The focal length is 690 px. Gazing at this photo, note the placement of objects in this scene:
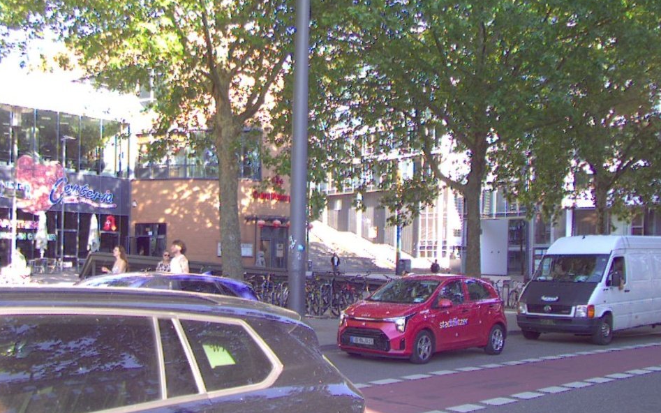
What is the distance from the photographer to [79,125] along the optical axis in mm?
42929

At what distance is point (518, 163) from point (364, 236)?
44.1m

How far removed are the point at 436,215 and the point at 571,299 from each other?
194ft

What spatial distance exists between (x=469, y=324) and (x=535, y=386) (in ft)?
10.9

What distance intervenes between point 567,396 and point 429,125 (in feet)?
67.0

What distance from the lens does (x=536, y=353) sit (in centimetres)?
1345

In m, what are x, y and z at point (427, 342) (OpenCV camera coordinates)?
(1.60, 2.22, 11.85)

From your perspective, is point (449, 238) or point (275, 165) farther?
point (449, 238)

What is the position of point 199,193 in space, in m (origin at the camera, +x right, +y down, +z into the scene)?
(-8.57, -0.84, 44.53)

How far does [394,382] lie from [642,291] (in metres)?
10.4

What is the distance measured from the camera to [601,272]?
54.7ft

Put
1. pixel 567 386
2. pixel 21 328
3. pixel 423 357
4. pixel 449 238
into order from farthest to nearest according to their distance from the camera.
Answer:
pixel 449 238 > pixel 423 357 > pixel 567 386 > pixel 21 328

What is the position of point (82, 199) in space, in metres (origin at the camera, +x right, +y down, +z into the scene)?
(-15.86, -0.52, 42.87)

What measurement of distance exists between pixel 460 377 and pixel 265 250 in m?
35.2

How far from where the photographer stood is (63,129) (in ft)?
161

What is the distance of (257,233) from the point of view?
45.2 metres

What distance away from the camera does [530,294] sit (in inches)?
665

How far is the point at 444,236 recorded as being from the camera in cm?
7417

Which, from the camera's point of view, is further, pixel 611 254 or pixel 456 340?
pixel 611 254

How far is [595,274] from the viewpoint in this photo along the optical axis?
16687mm

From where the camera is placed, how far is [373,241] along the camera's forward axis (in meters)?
79.9

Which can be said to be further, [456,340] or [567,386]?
[456,340]

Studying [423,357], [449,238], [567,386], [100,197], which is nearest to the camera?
[567,386]
